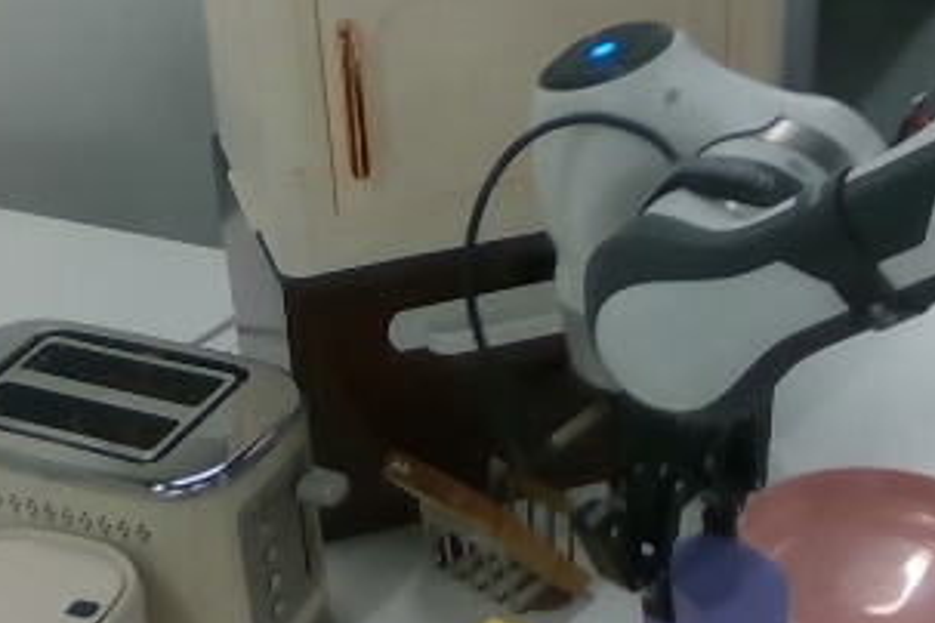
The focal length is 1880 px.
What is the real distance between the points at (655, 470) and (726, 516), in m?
0.089
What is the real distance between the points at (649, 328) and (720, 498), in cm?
28.4
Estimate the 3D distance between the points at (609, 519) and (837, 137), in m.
0.258
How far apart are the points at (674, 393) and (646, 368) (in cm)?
1.7
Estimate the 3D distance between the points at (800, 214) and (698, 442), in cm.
26.1
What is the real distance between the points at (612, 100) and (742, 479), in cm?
30.3
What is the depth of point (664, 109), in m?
0.877
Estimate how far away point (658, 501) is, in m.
1.038
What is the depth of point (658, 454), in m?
1.003
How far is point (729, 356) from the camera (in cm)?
80.2
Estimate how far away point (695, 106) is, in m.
0.873
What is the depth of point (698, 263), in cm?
79.3
